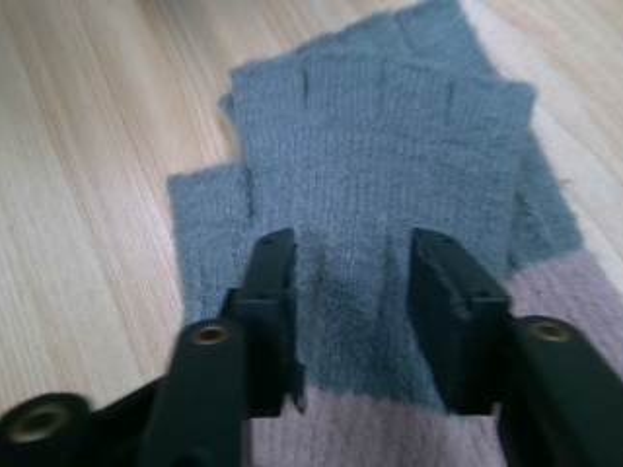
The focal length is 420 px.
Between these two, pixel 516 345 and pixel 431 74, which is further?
pixel 431 74

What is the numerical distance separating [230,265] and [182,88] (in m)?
0.077

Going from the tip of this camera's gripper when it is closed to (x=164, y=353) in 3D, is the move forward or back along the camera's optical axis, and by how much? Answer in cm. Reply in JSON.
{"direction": "forward", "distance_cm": 2.9}

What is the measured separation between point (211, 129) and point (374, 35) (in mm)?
67

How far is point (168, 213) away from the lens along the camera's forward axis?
150 millimetres

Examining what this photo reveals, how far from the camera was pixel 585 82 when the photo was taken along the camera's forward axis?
14.7 cm

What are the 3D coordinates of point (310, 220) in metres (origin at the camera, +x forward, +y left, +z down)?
(0.114, 0.000, -0.003)

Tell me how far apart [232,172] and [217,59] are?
57mm

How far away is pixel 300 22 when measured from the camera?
161 millimetres

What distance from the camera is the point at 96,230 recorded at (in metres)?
0.151

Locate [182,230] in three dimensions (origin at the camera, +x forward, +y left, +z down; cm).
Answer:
(14.6, 4.4, -0.1)

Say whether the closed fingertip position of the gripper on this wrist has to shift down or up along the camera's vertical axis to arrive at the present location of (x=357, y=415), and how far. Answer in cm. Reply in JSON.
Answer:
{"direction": "down", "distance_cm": 4.0}

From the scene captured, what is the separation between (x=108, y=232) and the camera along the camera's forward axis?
151 millimetres

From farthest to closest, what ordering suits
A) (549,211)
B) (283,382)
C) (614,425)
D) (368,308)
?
(549,211), (368,308), (283,382), (614,425)

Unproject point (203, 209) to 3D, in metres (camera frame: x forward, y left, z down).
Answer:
(0.143, 0.036, -0.008)

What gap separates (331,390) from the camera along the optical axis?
10.9 centimetres

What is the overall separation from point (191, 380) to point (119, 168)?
0.397ft

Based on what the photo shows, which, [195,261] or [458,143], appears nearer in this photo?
[458,143]

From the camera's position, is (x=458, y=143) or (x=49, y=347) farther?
(x=49, y=347)

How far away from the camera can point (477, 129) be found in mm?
118

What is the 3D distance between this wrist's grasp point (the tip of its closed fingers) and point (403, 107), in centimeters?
4.5

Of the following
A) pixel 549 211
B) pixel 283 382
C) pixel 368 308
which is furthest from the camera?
pixel 549 211

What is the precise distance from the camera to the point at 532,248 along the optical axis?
136 millimetres

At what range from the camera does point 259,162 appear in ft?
0.400

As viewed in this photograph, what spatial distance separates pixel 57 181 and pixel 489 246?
0.150 metres

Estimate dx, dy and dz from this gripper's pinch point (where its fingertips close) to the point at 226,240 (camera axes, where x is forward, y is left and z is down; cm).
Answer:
(1.5, 3.6, -0.4)

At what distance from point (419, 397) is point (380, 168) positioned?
6.0cm
